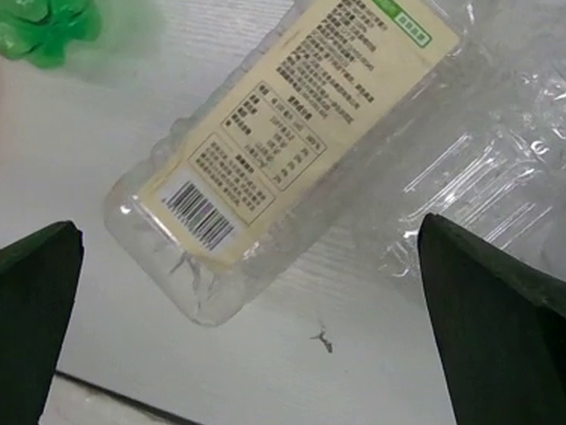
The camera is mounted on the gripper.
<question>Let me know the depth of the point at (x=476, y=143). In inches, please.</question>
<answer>10.5</answer>
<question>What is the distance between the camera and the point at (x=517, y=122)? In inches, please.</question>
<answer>9.7</answer>
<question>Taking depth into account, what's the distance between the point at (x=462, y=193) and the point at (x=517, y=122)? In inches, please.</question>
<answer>1.7</answer>
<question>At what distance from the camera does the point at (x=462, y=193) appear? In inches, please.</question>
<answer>10.9</answer>
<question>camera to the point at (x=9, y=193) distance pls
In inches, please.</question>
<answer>14.5</answer>
